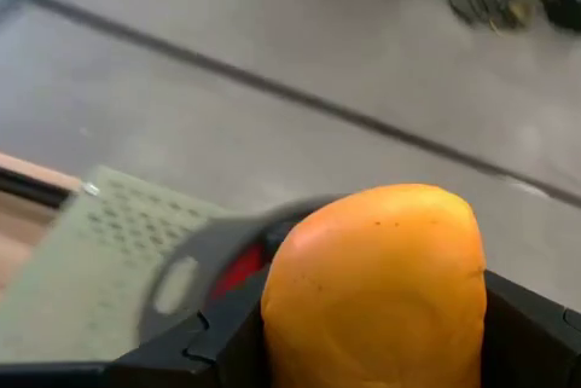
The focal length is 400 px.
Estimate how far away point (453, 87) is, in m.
2.106
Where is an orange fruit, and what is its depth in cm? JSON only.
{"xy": [375, 296], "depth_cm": 7.4}
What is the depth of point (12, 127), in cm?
136.4
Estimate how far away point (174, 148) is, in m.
1.497
